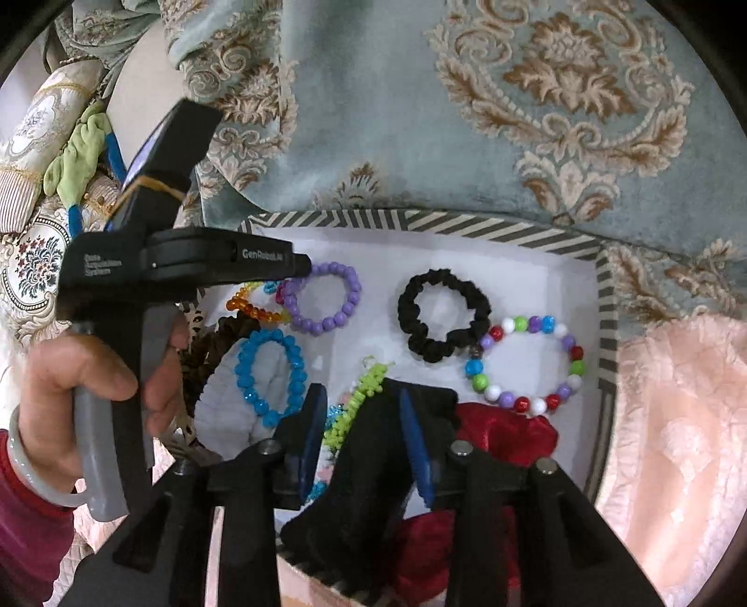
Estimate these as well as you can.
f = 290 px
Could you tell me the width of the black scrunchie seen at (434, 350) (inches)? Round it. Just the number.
2
